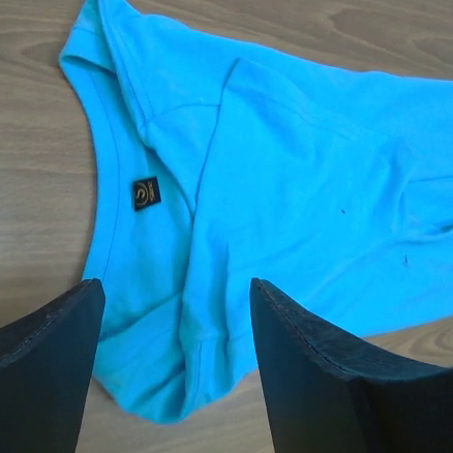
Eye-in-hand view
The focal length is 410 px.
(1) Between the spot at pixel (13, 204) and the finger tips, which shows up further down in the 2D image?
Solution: the finger tips
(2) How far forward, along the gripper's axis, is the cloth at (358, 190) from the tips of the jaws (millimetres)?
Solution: 134
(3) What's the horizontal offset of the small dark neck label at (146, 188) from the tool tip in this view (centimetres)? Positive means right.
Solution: -2.0
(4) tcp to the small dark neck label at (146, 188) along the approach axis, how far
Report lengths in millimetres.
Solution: 90
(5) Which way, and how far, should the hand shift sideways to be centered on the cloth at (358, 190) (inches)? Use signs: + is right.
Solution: +5.0
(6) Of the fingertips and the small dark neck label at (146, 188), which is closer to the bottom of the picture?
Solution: the fingertips
